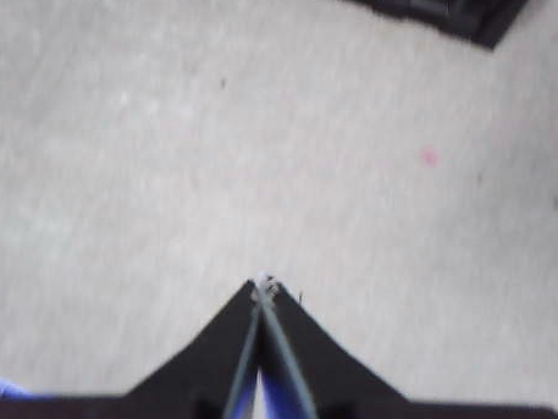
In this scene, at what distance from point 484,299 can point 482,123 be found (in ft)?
0.400

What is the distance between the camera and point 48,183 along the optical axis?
40.3cm

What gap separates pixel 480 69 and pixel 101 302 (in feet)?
1.040

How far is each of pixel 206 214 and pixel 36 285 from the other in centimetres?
13.2

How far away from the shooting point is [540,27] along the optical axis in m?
0.398

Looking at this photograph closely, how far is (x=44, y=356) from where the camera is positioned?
1.270 feet

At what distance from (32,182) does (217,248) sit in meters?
0.147

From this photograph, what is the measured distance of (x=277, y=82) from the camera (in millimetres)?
404

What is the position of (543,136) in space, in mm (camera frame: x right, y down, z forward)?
(184, -51, 387)

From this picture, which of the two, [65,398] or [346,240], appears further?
[346,240]

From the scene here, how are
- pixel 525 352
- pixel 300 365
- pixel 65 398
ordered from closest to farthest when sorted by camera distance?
pixel 65 398, pixel 300 365, pixel 525 352

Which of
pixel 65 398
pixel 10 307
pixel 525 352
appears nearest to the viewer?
pixel 65 398

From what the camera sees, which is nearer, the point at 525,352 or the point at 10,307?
the point at 525,352

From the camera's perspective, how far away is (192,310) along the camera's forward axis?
38.5 centimetres

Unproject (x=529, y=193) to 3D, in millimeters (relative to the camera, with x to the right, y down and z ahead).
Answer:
(171, -11, 382)

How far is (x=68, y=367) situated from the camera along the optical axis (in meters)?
0.385

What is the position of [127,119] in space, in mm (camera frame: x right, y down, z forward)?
(-113, -68, 407)

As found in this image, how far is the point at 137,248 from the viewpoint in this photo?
0.394 meters

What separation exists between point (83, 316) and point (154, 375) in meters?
0.331

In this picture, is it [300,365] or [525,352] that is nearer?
[300,365]

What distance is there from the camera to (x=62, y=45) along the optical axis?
0.417 m

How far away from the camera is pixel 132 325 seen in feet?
1.268

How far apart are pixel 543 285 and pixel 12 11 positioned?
0.438m
